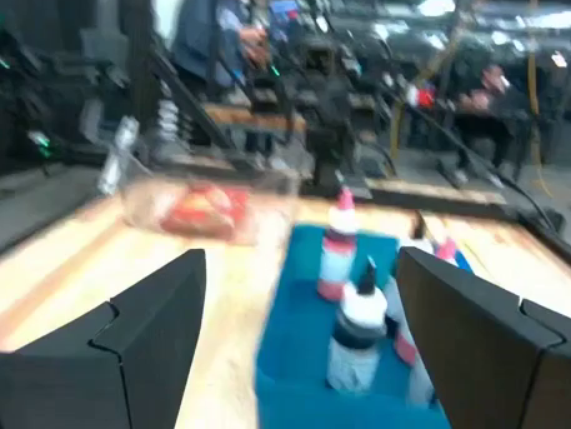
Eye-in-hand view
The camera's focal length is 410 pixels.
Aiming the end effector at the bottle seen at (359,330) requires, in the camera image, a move down.
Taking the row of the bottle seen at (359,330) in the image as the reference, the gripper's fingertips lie above it.
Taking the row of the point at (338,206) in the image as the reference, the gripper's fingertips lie below it.
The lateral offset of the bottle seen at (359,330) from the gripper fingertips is 47 mm right.
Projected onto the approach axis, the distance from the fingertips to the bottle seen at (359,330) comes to 126 mm.
